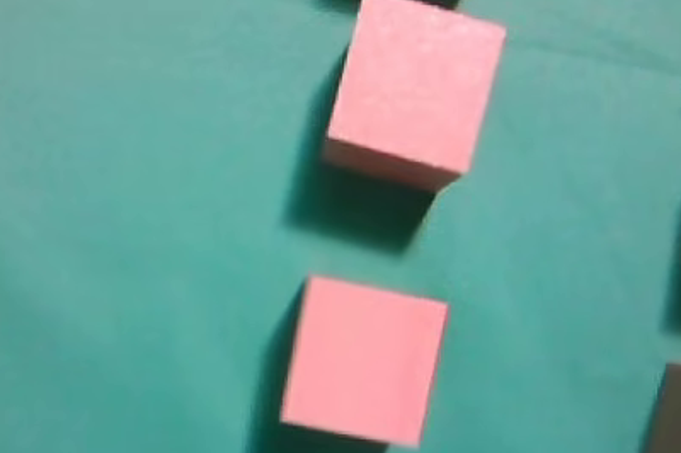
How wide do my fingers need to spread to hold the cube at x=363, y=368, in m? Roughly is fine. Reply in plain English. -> The true width of the cube at x=363, y=368 is 0.03 m.
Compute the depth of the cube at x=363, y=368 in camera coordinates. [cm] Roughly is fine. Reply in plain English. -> The distance from the camera to the cube at x=363, y=368 is 17 cm.
